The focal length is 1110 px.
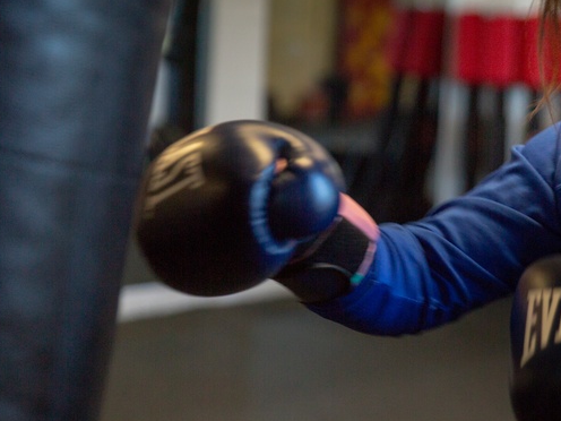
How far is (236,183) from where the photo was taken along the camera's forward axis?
105 centimetres

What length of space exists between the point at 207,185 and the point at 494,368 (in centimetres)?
298

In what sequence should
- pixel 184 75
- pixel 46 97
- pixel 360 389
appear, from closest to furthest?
pixel 46 97 → pixel 360 389 → pixel 184 75

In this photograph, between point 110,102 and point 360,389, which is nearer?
point 110,102

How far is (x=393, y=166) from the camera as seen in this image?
4901mm

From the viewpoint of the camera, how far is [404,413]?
3.37m

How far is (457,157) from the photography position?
501 centimetres

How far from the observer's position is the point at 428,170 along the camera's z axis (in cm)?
497

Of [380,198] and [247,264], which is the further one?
[380,198]

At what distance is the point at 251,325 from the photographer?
4290mm

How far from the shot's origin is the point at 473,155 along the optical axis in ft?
15.4

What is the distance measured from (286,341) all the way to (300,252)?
2.95m

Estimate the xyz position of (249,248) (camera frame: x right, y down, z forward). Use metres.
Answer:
(-0.03, 0.04, 1.06)

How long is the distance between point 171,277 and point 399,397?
2522mm

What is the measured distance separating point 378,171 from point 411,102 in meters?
0.34

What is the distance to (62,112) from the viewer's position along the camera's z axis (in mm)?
1066

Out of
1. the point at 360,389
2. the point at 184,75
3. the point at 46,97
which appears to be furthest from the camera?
the point at 184,75

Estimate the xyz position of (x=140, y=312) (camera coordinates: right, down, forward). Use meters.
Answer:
(-0.54, 0.40, 4.37)

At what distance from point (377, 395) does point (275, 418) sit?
388 millimetres

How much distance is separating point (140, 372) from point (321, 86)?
5.23 ft

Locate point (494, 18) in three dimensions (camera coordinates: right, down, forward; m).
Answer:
(0.84, -0.75, 4.28)

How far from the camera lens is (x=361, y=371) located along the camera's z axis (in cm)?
375

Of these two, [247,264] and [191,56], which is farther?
[191,56]
